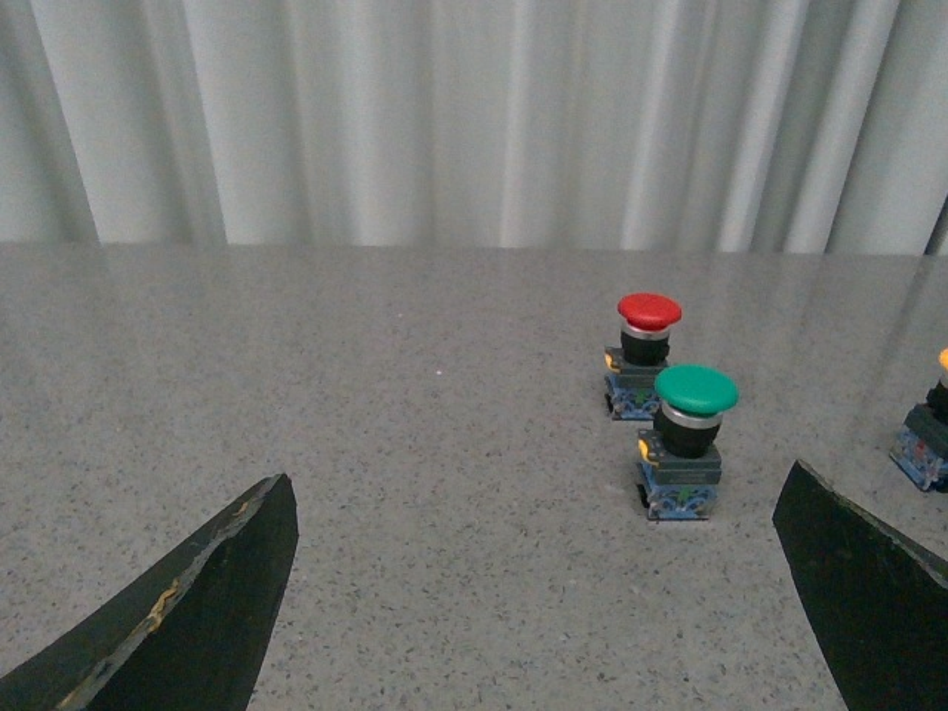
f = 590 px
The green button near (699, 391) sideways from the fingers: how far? right 97 millimeters
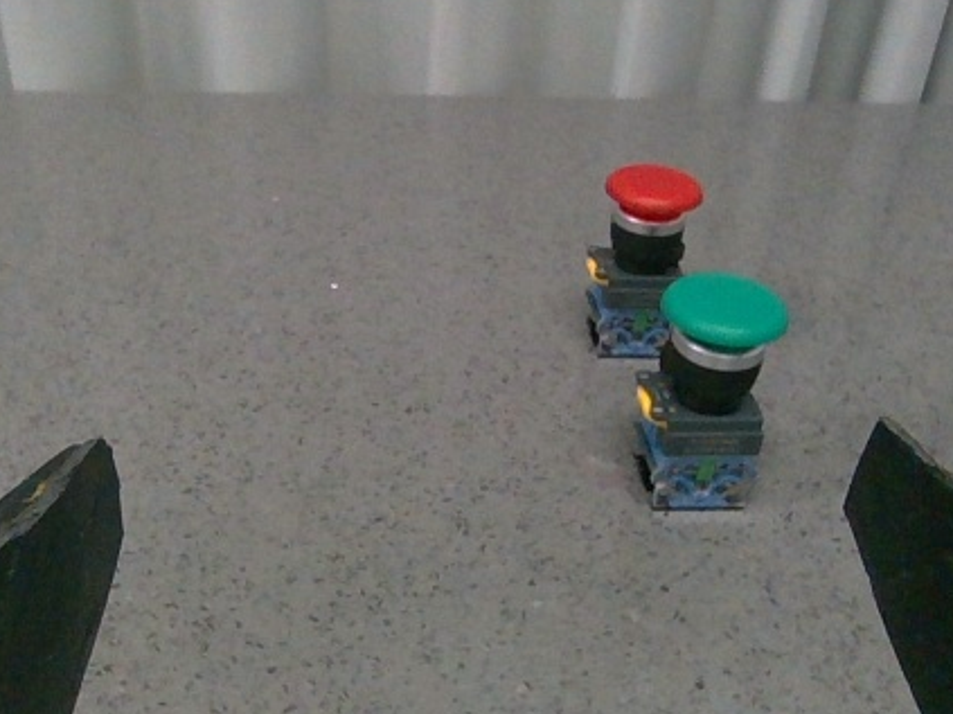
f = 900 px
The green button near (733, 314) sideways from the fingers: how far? right 97 millimeters
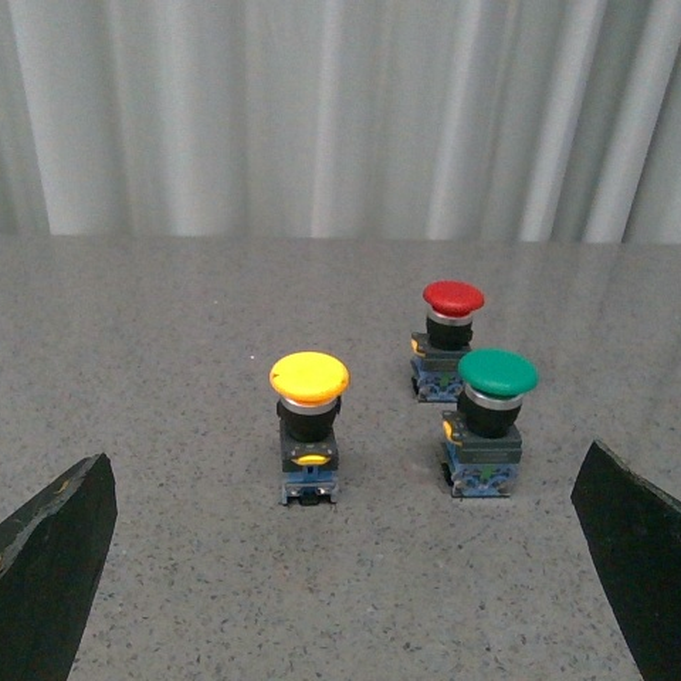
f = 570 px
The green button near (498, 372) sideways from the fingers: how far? right 97 millimeters
